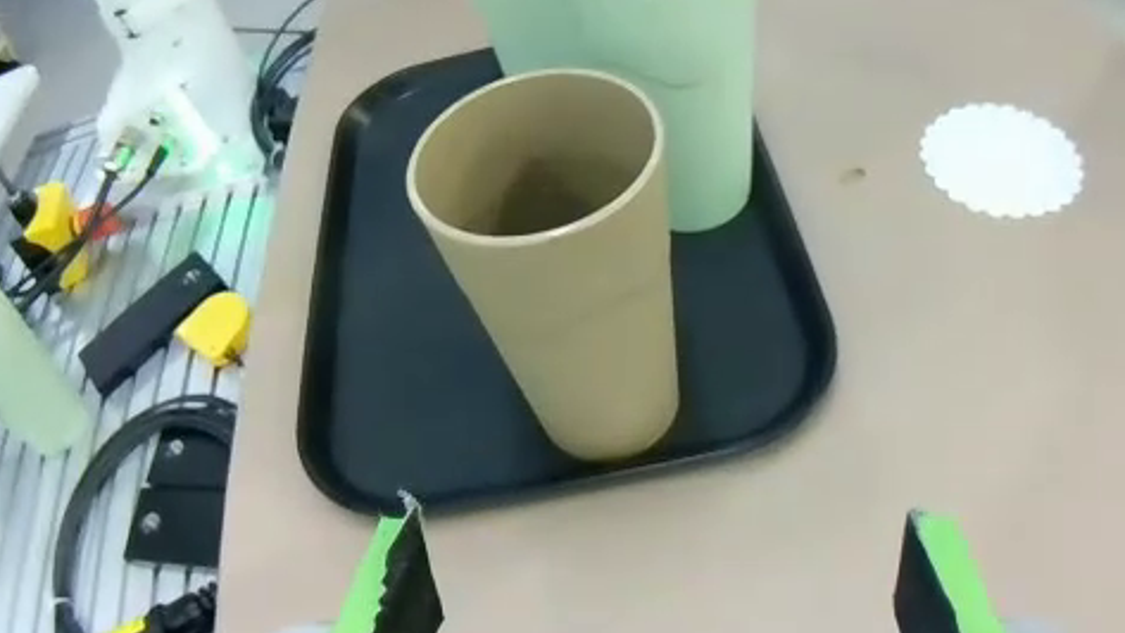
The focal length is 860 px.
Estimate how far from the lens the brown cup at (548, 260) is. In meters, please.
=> 0.257
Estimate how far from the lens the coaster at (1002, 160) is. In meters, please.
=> 0.466
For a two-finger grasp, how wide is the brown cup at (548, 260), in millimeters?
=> 74
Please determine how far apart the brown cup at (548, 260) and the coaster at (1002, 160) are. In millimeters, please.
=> 322
